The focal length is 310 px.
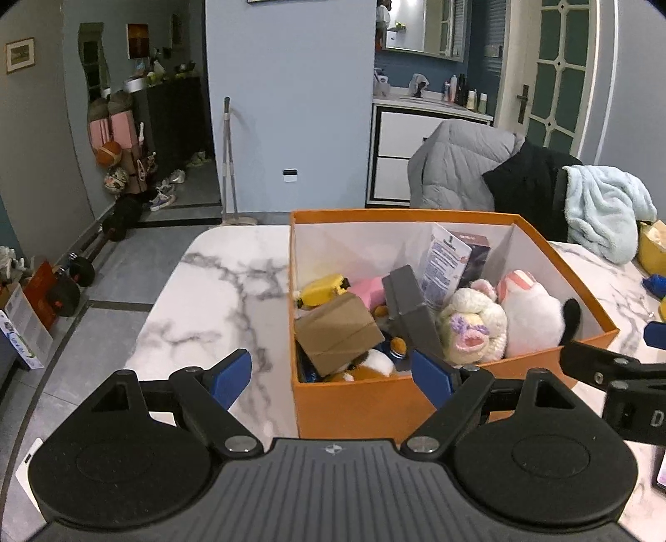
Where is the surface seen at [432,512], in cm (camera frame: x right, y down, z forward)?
(1.7, 4.0, 4.0)

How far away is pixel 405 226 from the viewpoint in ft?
1.166

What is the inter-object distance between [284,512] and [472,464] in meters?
0.037

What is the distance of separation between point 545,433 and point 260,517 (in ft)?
0.208

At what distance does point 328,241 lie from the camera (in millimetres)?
358

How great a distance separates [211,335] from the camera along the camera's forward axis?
33.1 cm

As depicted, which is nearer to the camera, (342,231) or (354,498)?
(354,498)

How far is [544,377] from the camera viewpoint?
0.259 feet

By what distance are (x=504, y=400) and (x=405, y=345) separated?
0.694ft

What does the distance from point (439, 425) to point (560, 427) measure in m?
0.032

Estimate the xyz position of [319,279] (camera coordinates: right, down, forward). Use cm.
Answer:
(-1.8, -0.1, 37.8)

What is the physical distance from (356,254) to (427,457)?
321 millimetres

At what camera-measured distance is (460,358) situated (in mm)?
275

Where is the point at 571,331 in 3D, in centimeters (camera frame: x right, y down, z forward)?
(24.0, 5.2, 24.3)

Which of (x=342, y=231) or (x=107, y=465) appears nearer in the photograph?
(x=107, y=465)

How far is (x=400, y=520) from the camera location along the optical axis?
1.56 inches

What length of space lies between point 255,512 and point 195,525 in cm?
1.1

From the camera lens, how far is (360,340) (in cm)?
26.7

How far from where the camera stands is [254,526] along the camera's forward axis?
3.8 cm

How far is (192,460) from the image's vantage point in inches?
2.01
